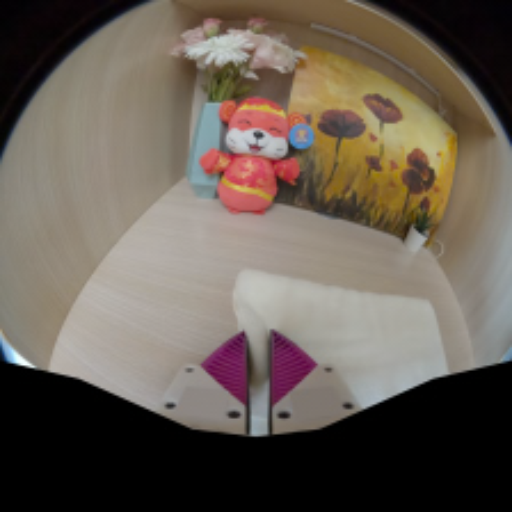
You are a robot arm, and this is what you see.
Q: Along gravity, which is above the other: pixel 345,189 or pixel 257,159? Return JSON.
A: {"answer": "pixel 257,159"}
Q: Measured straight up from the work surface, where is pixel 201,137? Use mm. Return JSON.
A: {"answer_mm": 130}
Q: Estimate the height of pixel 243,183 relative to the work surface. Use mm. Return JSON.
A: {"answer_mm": 65}
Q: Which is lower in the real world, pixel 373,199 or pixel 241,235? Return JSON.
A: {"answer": "pixel 241,235"}
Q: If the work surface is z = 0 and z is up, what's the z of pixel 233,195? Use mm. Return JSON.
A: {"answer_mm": 43}
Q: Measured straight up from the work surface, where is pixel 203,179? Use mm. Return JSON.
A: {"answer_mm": 50}
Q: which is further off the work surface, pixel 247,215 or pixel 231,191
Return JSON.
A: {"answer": "pixel 231,191"}
